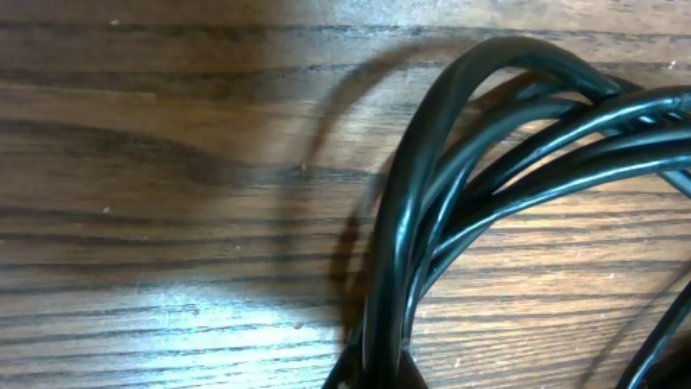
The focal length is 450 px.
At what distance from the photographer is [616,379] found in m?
0.138

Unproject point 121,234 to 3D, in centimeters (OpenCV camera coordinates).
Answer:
(-4.0, 0.7, 8.4)

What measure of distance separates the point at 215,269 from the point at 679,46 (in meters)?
0.109

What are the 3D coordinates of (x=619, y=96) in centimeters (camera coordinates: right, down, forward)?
(5.4, -1.9, 8.5)

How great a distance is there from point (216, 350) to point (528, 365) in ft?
0.282

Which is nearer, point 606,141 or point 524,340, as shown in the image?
point 606,141

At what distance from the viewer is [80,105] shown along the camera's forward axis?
75 millimetres

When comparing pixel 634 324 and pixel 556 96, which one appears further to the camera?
pixel 634 324

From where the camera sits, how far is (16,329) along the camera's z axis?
8.7 cm

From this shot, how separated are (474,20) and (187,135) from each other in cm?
5.5

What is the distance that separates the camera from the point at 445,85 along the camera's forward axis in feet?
0.247

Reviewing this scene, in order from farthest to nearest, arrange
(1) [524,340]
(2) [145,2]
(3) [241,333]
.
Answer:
1. (1) [524,340]
2. (3) [241,333]
3. (2) [145,2]

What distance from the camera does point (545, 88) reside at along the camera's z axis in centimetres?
8.7

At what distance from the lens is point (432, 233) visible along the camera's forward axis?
88mm

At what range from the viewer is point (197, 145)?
0.081 m

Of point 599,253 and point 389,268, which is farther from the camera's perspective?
point 599,253

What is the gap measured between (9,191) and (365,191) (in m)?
0.060

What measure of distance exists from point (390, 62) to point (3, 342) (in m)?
0.088

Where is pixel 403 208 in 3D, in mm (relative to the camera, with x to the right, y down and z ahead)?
(10, 2, 75)

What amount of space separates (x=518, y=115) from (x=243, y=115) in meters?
0.051

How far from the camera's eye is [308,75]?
3.16 inches

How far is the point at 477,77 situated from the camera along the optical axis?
0.076 m

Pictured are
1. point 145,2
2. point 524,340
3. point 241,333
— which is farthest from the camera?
point 524,340
